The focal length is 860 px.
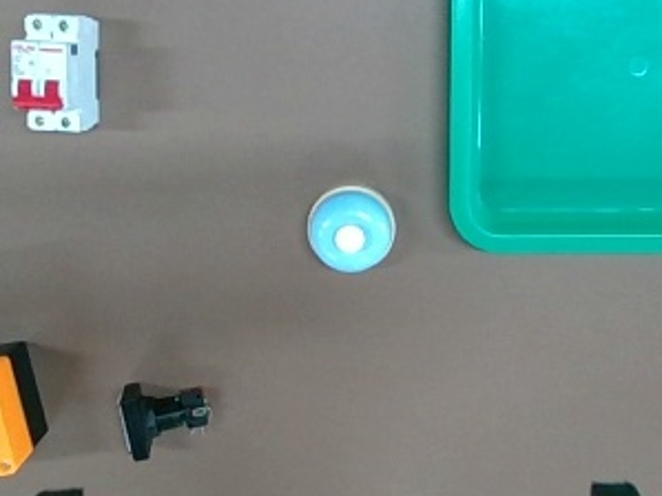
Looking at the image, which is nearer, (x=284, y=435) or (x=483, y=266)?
(x=483, y=266)

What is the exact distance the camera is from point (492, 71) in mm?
603

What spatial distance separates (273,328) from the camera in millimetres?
666

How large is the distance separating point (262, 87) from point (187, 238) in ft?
0.416

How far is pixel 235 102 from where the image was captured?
2.045ft

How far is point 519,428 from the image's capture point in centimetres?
67.3

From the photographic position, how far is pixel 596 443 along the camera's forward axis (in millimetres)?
672

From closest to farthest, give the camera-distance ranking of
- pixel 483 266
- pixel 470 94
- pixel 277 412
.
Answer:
pixel 470 94 → pixel 483 266 → pixel 277 412

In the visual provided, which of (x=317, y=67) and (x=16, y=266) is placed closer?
(x=317, y=67)

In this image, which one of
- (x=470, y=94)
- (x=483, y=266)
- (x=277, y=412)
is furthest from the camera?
(x=277, y=412)

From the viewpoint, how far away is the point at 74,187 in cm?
64.8

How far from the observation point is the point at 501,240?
23.83 inches

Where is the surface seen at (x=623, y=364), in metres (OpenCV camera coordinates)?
(0.226, 0.090, 0.654)

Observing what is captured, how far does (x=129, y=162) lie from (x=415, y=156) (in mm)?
210

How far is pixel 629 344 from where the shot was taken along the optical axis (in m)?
0.649

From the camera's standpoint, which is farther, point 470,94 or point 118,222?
point 118,222

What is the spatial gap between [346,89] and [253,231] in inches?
4.99

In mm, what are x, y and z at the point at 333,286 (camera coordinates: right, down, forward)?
(2, 29, 654)

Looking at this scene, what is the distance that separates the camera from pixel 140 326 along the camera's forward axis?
0.673 metres

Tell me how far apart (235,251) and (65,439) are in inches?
8.17

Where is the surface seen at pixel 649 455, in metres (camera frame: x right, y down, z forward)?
(0.252, 0.164, 0.671)

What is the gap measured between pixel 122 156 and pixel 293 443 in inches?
10.18

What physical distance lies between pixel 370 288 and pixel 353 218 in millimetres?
72
